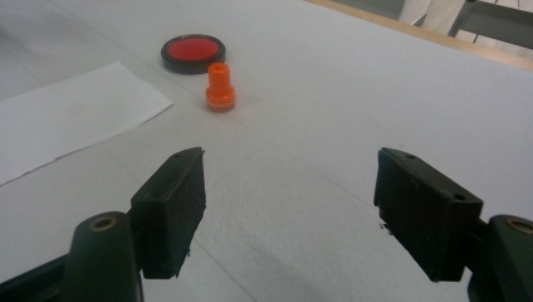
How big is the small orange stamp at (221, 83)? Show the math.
Physical size ≈ 4.2 cm
Edge pixels: (221, 63), (221, 112)
Size in pixels = 112 − 63 = 49 px
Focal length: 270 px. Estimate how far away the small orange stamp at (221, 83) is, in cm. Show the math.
Depth = focal length × physical size ÷ size in pixels = 270 × 4.2 ÷ 49 = 23.1 cm
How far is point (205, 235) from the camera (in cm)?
16.1
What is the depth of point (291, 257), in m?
0.155
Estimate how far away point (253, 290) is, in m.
0.142
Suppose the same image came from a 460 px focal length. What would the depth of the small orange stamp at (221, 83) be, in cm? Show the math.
Depth = focal length × physical size ÷ size in pixels = 460 × 4.2 ÷ 49 = 39.4 cm
